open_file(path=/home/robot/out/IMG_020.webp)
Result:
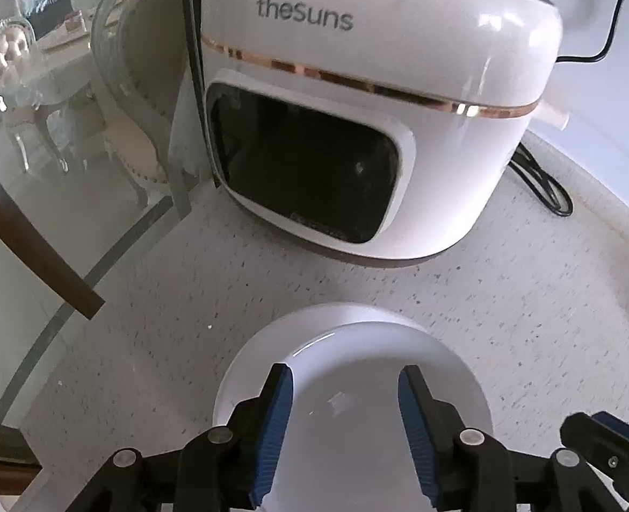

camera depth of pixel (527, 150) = 35 cm
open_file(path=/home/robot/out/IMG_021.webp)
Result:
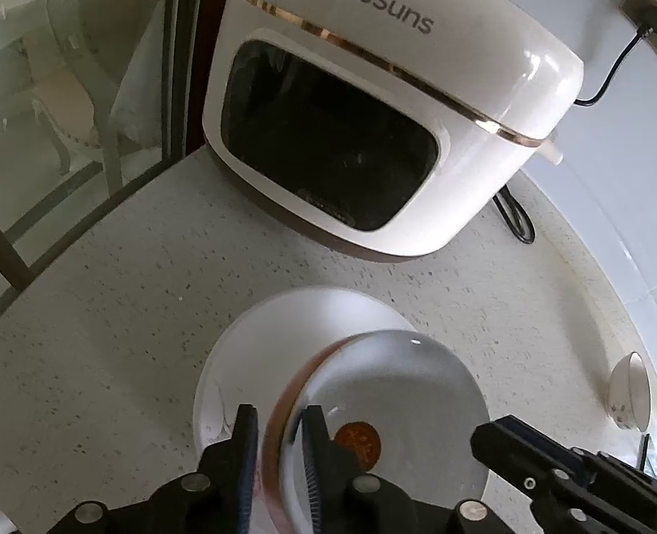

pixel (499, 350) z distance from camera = 27 cm
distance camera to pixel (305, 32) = 12 cm
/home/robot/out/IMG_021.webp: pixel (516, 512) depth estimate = 21 cm
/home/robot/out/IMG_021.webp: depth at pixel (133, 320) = 17 cm
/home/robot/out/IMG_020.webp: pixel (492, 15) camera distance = 9 cm
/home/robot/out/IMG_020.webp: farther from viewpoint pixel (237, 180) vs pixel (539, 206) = Pixel (539, 206)
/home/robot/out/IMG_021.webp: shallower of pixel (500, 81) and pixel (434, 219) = Pixel (500, 81)
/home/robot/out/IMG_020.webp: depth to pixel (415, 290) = 25 cm
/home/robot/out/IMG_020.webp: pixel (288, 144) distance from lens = 16 cm
